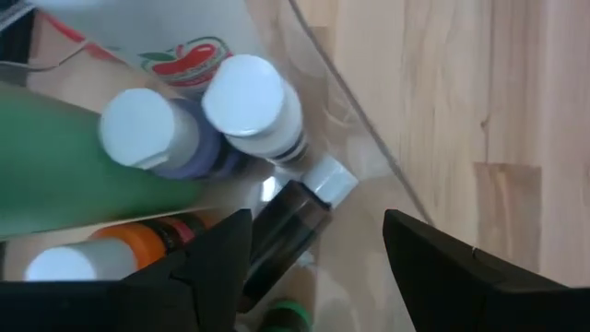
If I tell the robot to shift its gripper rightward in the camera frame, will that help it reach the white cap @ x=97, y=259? No.
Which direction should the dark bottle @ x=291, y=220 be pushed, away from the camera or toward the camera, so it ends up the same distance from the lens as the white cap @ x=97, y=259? Toward the camera.
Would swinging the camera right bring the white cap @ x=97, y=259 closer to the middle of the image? No.
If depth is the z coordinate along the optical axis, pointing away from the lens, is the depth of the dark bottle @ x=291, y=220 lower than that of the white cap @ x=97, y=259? No.
